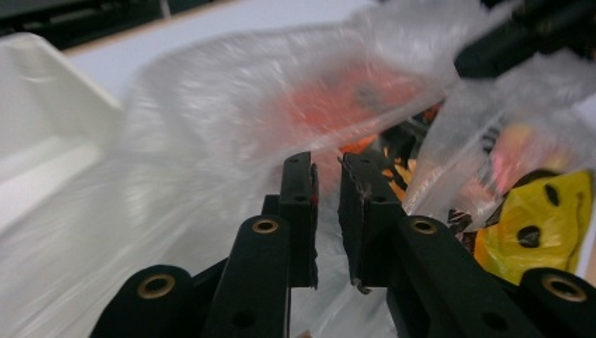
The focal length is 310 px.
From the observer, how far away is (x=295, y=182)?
0.092 meters

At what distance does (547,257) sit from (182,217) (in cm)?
21.3

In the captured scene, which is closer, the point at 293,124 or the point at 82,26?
the point at 293,124

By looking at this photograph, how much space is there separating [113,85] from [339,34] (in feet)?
0.787

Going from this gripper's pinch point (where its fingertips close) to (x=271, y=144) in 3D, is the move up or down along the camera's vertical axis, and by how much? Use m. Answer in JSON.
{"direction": "up", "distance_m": 0.026}

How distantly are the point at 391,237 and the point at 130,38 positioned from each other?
429mm

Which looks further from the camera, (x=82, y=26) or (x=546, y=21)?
(x=82, y=26)

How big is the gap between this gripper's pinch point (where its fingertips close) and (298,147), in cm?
10.3

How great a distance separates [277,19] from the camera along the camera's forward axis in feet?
1.460

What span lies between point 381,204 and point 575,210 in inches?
5.85

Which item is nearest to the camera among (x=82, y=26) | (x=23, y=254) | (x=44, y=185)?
(x=23, y=254)

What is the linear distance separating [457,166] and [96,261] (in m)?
0.226

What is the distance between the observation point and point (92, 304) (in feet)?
0.573

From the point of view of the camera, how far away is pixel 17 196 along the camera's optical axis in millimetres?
219

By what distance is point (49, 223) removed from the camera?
8.13 inches

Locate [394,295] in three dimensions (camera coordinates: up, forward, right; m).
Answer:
(-0.031, 0.074, 0.024)

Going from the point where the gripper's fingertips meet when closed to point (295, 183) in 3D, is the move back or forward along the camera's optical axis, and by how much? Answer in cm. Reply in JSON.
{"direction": "back", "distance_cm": 2.2}

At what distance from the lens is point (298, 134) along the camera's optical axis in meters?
0.217

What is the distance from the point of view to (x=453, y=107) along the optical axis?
19.1 cm

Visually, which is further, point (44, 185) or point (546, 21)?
point (44, 185)

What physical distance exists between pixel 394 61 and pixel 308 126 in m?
0.089

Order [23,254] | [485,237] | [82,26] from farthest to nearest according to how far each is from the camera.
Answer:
[82,26] > [23,254] > [485,237]

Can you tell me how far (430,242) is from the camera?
0.065 m

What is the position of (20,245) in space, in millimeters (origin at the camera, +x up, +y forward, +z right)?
(-49, 195, -179)

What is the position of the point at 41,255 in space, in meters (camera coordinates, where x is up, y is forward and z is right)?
(-0.054, 0.191, -0.162)

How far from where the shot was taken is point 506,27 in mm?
188

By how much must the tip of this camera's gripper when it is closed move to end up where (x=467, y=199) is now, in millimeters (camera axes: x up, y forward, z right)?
(-9, 52, 83)
